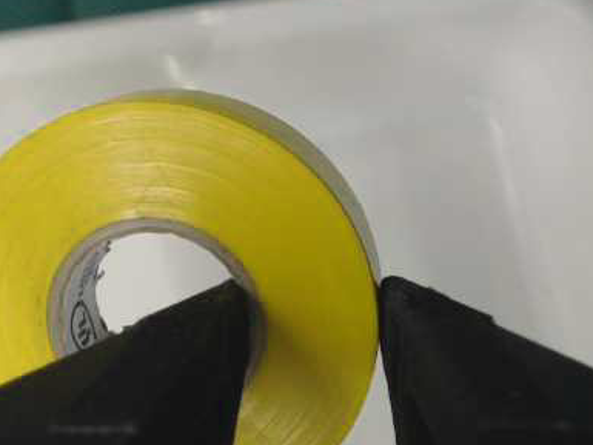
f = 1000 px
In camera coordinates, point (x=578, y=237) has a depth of twenty-six centimetres.
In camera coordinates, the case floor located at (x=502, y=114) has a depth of twenty-seven centimetres.
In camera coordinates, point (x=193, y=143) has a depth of fourteen centimetres.
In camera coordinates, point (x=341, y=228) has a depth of fourteen centimetres.
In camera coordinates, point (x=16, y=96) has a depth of twenty-one centimetres.
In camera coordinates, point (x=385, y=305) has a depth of fourteen centimetres.
